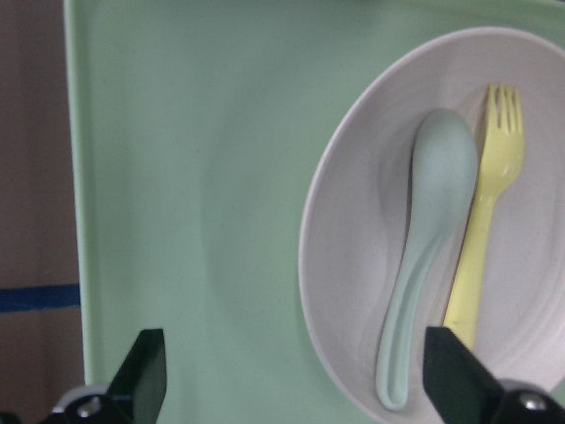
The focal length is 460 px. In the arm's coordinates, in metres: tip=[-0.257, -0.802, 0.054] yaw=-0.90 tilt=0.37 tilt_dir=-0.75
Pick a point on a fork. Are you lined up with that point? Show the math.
Fork: at (503, 151)
Spot straight below the gripper: (247, 301)
Error right in the picture ≈ 0.125 m
Error up in the picture ≈ 0.066 m
Picture right, in the arm's axes = (cos(yaw), sin(yaw)) = (cos(-0.90), sin(-0.90)) = (0.622, -0.783)
Picture up, in the arm's axes = (-sin(yaw), cos(yaw)) = (0.783, 0.622)
Move = error right × picture right + error up × picture up = 0.125 × (0.622, -0.783) + 0.066 × (0.783, 0.622) = (0.129, -0.057) m
Goal = tip + move = (-0.257, -0.802) + (0.129, -0.057) = (-0.128, -0.859) m
Distance to move = √(0.129² + (-0.057)²) = 0.141 m
Lined up (within 0.02 m)? 0.141 ≥ 0.02, so no
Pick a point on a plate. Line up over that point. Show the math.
Plate: at (355, 217)
Spot straight below the gripper: (247, 301)
Error right in the picture ≈ 0.049 m
Error up in the picture ≈ 0.036 m
Picture right, in the arm's axes = (cos(yaw), sin(yaw)) = (cos(-0.90), sin(-0.90)) = (0.622, -0.783)
Picture up, in the arm's axes = (-sin(yaw), cos(yaw)) = (0.783, 0.622)
Move = error right × picture right + error up × picture up = 0.049 × (0.622, -0.783) + 0.036 × (0.783, 0.622) = (0.059, -0.016) m
Goal = tip + move = (-0.257, -0.802) + (0.059, -0.016) = (-0.198, -0.818) m
Distance to move = √(0.059² + (-0.016)²) = 0.061 m
Lined up before the move (within 0.02 m)? 0.061 ≥ 0.02, so no
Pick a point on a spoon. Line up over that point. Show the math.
Spoon: at (444, 168)
Spot straight below the gripper: (247, 301)
Error right in the picture ≈ 0.087 m
Error up in the picture ≈ 0.058 m
Picture right, in the arm's axes = (cos(yaw), sin(yaw)) = (cos(-0.90), sin(-0.90)) = (0.622, -0.783)
Picture up, in the arm's axes = (-sin(yaw), cos(yaw)) = (0.783, 0.622)
Move = error right × picture right + error up × picture up = 0.087 × (0.622, -0.783) + 0.058 × (0.783, 0.622) = (0.100, -0.032) m
Goal = tip + move = (-0.257, -0.802) + (0.100, -0.032) = (-0.157, -0.834) m
Distance to move = √(0.100² + (-0.032)²) = 0.105 m
Lined up before the move (within 0.02 m)? 0.105 ≥ 0.02, so no
